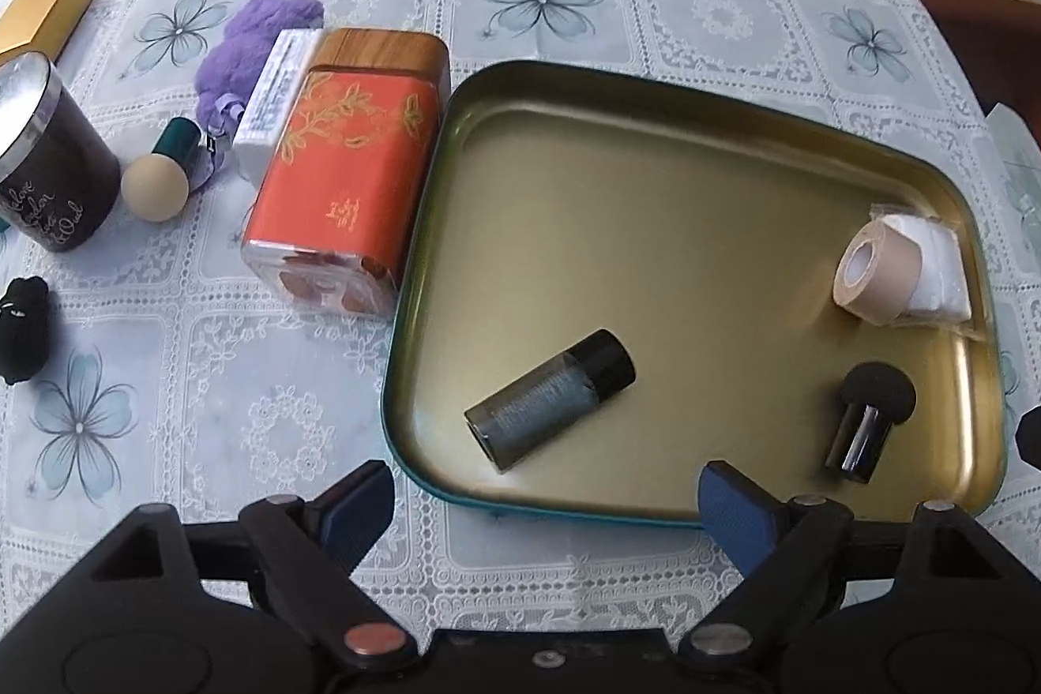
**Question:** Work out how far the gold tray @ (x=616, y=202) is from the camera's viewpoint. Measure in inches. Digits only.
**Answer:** 11.4

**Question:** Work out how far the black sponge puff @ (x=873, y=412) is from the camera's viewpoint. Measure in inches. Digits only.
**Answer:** 9.5

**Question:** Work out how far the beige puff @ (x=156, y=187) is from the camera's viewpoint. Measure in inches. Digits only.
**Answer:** 9.6

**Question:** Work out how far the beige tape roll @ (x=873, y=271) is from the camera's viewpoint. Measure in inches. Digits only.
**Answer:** 9.8

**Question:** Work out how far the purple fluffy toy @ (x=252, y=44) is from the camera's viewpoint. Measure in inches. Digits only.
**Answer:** 10.3

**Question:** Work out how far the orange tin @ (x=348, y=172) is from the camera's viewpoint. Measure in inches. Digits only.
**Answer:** 8.4

